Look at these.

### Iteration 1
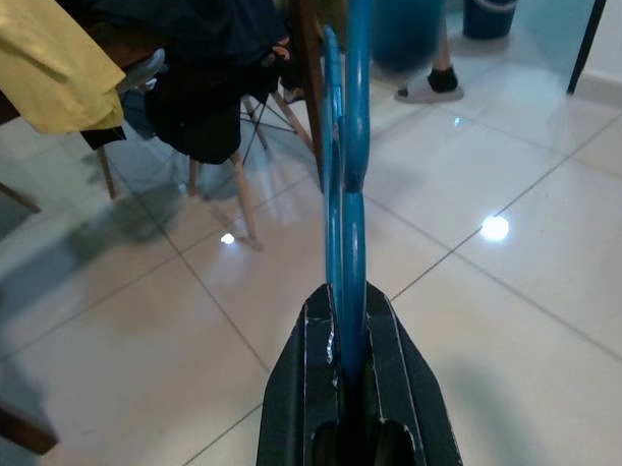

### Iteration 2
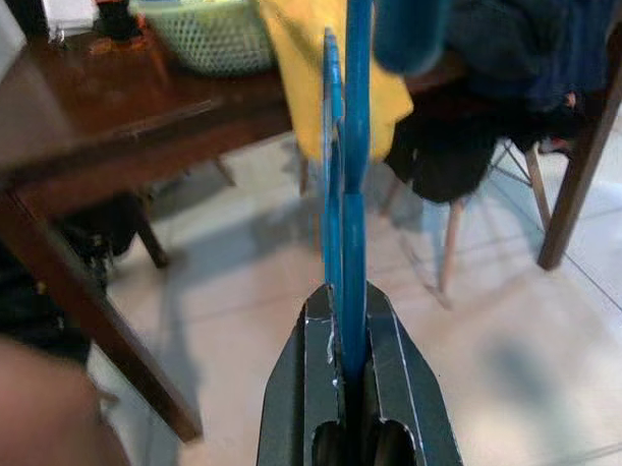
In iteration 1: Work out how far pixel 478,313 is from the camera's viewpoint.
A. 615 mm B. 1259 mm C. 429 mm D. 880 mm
D.
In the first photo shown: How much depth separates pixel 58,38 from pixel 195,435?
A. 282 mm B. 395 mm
A.
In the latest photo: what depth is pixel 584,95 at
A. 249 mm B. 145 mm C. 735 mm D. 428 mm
C.
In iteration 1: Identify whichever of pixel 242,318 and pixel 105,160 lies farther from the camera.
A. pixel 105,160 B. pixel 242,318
A.
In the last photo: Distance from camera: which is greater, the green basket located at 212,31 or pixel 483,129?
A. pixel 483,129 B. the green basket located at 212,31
A.
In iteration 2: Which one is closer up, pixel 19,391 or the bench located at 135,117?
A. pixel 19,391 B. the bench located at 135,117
A.
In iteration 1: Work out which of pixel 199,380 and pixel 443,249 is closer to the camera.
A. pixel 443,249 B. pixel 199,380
B.
